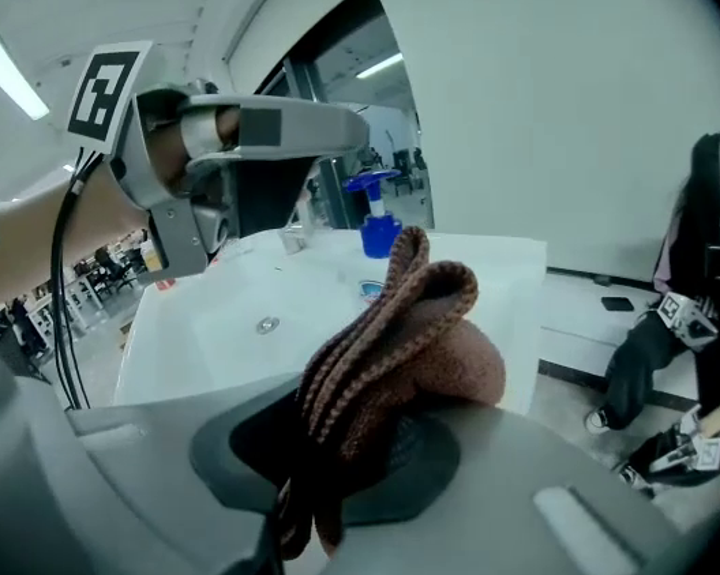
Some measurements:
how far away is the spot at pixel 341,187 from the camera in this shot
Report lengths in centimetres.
136.9 cm.
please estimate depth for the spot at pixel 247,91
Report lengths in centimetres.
121.7 cm.
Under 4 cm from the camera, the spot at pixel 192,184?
No.
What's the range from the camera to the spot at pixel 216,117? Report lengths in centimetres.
6.6 cm.
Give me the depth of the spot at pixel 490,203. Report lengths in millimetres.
766 mm.
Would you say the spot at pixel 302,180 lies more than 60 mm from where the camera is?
Yes.
